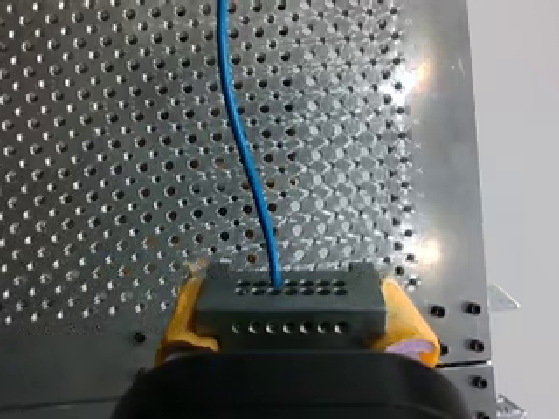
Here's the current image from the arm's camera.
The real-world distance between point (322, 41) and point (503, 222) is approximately 21.5 cm.
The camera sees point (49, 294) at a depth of 41.4 cm.
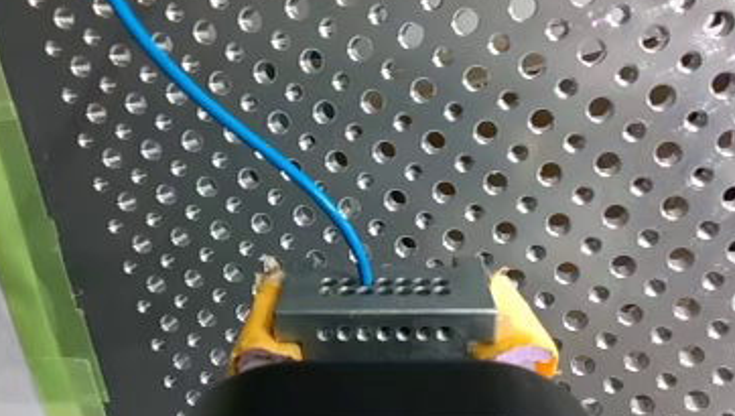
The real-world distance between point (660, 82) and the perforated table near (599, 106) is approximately 2.1 cm.
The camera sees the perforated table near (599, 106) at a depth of 21.9 cm.
